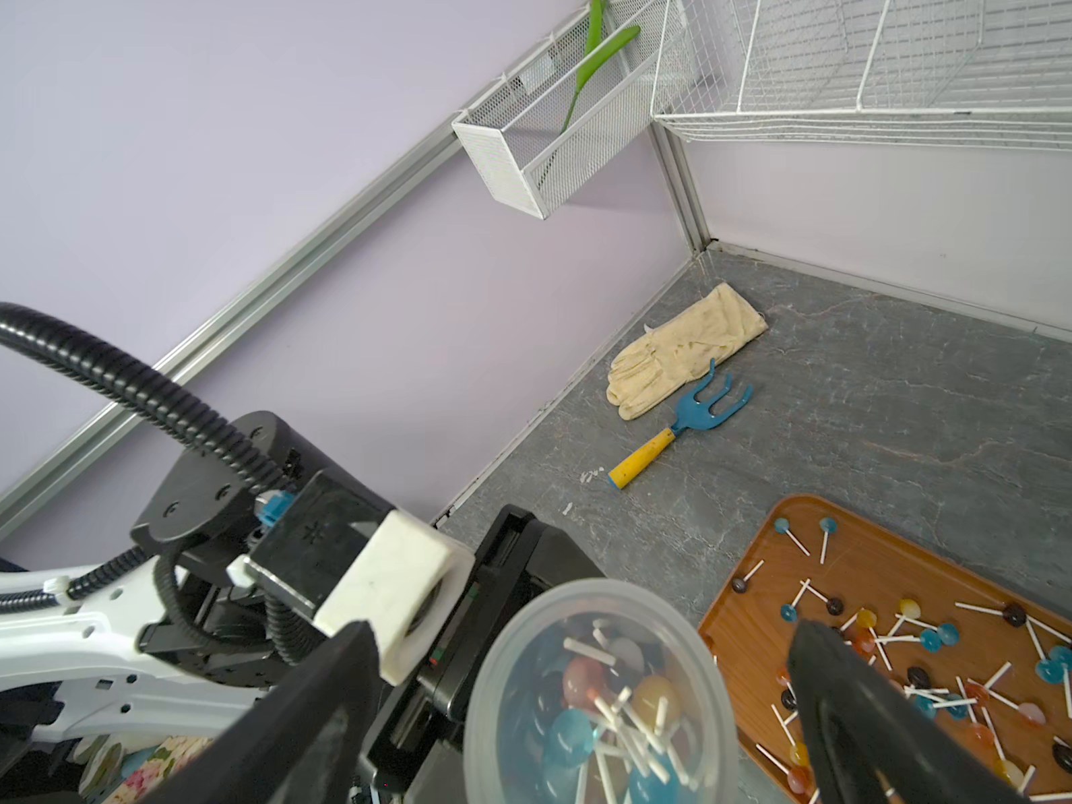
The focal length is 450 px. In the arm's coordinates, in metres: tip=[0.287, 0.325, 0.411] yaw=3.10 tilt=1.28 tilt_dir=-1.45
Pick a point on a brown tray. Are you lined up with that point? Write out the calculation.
Brown tray: at (908, 561)
Spot straight below the gripper: below the picture
Gap right in the picture: about 0.130 m
Gap up in the picture: about 0.159 m
Picture right, in the arm's axes = (cos(yaw), sin(yaw)) = (cos(3.10), sin(3.10)) = (-0.999, 0.042)
Picture up, in the arm's axes = (-sin(yaw), cos(yaw)) = (-0.042, -0.999)
Move = gap right * picture right + gap up * picture up = 0.130 * (-0.999, 0.042) + 0.159 * (-0.042, -0.999) = (-0.137, -0.153) m
Target = tip + move = (0.287, 0.325) + (-0.137, -0.153) = (0.150, 0.172) m
Length of the move = sqrt((-0.137)^2 + (-0.153)^2) = 0.205 m
Lined up (within 0.02 m)? 0.205 >= 0.02, so no
